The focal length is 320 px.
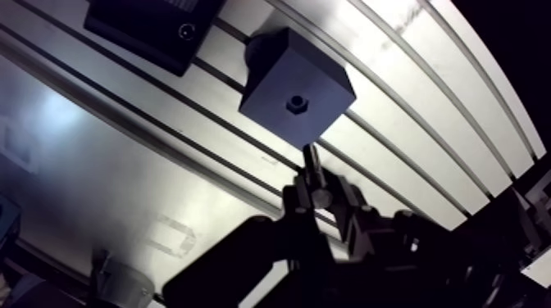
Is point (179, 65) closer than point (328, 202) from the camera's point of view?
No

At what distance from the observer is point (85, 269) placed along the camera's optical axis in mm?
611

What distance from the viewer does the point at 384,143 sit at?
0.372m

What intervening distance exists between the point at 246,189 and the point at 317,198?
269 millimetres

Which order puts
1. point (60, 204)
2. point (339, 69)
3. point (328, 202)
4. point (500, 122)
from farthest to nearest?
point (60, 204) > point (500, 122) > point (339, 69) > point (328, 202)

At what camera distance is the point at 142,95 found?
349mm

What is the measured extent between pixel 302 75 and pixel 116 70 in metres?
0.221

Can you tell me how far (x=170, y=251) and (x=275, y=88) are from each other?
38.7cm

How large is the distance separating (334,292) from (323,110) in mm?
205

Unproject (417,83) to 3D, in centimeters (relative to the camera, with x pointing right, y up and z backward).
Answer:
(17.1, 8.2, -31.2)

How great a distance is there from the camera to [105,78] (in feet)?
1.106

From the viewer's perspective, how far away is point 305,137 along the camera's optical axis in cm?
28.5

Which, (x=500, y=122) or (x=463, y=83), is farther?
(x=500, y=122)

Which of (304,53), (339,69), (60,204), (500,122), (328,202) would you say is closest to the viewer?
(328,202)

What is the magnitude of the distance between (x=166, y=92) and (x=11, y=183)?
16.01 inches

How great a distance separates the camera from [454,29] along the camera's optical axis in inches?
10.53

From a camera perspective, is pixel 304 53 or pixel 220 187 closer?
pixel 304 53

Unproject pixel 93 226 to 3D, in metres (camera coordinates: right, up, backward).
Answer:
(-0.310, -0.126, -0.503)

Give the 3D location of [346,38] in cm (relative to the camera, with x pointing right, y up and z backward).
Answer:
(8.3, 11.9, -29.2)

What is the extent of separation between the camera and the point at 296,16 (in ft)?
0.943

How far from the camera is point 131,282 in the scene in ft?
1.819

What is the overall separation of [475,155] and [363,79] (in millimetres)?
207

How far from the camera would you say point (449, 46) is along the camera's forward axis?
0.280m
